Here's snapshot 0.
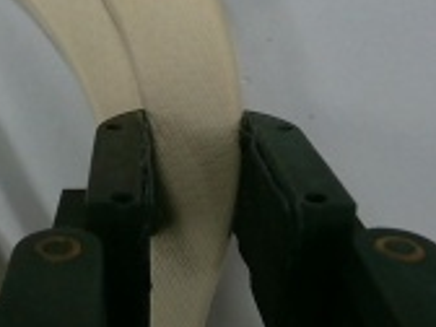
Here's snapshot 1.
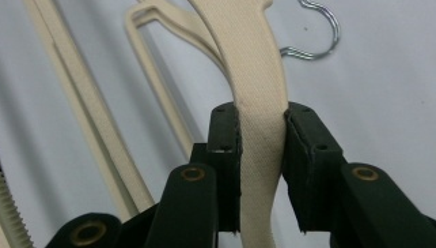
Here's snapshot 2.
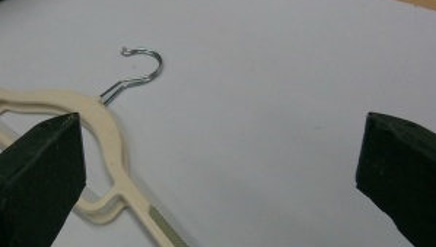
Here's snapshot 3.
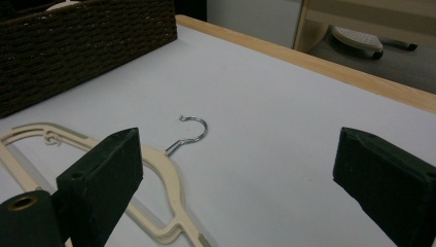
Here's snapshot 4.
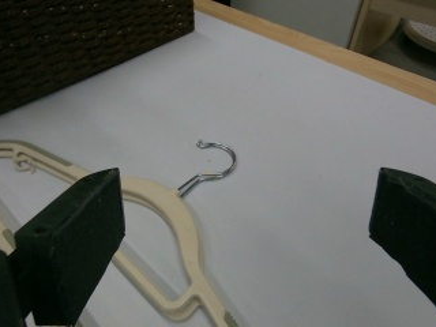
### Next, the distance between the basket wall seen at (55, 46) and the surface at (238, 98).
about 23.3 cm

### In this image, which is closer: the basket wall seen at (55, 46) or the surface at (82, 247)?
the surface at (82, 247)

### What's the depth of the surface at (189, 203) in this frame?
about 27.0 cm

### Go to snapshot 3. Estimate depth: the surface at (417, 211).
about 6.2 cm

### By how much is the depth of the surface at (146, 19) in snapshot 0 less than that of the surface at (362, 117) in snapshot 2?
16.6 cm

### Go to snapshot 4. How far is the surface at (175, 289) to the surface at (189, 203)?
about 7.7 cm

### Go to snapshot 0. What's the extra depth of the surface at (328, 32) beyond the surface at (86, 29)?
about 2.7 cm

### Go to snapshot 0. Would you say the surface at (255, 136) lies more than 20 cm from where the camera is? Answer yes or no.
no

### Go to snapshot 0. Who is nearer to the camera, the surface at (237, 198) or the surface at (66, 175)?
the surface at (237, 198)

